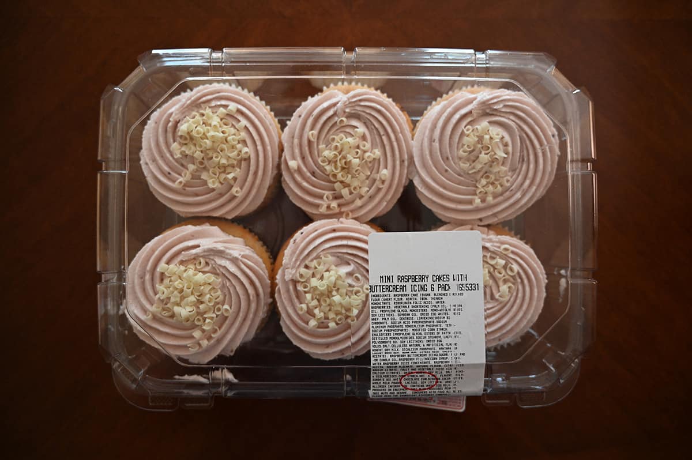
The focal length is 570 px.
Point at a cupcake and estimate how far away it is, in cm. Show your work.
Position in the image: (484, 155)
Edge pixels: (414, 183), (553, 127)
Size in the image = sqrt((553 - 414)**2 + (183 - 127)**2) = 150 px
Real size ~ 9.2 cm
Depth = focal length * real size / size in the image = 570 * 9.2 / 150 = 35.0 cm
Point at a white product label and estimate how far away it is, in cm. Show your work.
Position in the image: (426, 314)
Edge pixels: (426, 232), (426, 395)
Size in the image = 395 - 232 = 163 px
Real size ~ 9.6 cm
Depth = focal length * real size / size in the image = 570 * 9.6 / 163 = 33.6 cm
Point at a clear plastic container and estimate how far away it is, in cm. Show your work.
Position in the image: (277, 221)
Edge pixels: (100, 224), (595, 214)
Size in the image = sqrt((595 - 100)**2 + (224 - 214)**2) = 495 px
Real size ~ 31.4 cm
Depth = focal length * real size / size in the image = 570 * 31.4 / 495 = 36.2 cm
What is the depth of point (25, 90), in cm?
41.7
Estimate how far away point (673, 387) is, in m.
0.41
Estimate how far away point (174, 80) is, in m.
0.37
